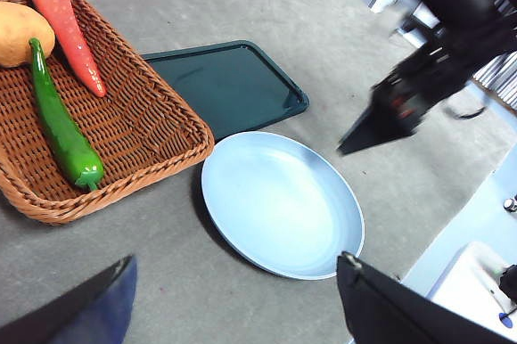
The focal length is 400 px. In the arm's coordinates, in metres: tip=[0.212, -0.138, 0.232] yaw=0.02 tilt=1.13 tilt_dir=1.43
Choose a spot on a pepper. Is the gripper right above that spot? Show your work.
Pepper: at (61, 125)
Spot straight below the gripper: below the image
Offset right in the image ~ -0.115 m
Offset up in the image ~ 0.227 m
Image right, in the arm's axes = (cos(yaw), sin(yaw)) = (cos(0.02), sin(0.02)) = (1.000, 0.020)
Image up, in the arm's axes = (-sin(yaw), cos(yaw)) = (-0.020, 1.000)
Move = offset right * image right + offset up * image up = -0.115 * (1.000, 0.020) + 0.227 * (-0.020, 1.000) = (-0.120, 0.225) m
Target = tip + move = (0.212, -0.138) + (-0.120, 0.225) = (0.092, 0.087) m
Length of the move = sqrt((-0.120)**2 + 0.225**2) = 0.255 m
Lined up (within 0.02 m)? 0.255 >= 0.02, so no
